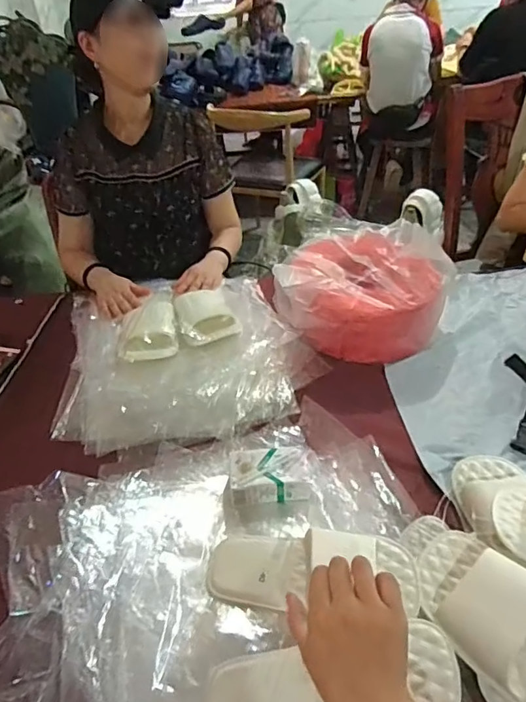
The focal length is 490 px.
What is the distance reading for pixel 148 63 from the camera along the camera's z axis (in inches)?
40.76

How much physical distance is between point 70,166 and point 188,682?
3.399 ft

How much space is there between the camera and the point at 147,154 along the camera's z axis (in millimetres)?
1117

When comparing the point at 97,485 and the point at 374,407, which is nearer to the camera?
the point at 97,485

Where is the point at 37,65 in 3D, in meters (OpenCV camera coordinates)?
(-0.993, -1.259, 2.175)

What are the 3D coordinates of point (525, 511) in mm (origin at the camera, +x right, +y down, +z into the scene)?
(298, 182, 561)

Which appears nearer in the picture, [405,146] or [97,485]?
[97,485]

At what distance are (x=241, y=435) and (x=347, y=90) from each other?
212.8 cm

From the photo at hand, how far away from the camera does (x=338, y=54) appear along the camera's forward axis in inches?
95.51

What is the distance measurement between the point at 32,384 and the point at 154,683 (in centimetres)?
55.7

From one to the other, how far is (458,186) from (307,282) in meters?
0.772

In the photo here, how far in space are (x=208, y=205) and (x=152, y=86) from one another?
0.287m

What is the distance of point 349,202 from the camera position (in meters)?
2.573

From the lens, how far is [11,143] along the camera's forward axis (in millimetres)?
2484

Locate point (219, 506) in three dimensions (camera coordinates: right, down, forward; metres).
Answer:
(-0.058, 0.208, 0.660)

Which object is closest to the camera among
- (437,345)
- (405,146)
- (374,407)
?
(374,407)

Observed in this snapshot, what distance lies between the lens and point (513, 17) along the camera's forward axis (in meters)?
1.900

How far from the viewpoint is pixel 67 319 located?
1.025 meters

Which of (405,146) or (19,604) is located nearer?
(19,604)

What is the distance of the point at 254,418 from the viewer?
0.783 meters

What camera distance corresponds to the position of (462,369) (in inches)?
33.47

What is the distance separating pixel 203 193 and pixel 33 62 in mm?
1552

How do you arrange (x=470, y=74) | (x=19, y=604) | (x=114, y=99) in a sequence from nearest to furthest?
1. (x=19, y=604)
2. (x=114, y=99)
3. (x=470, y=74)
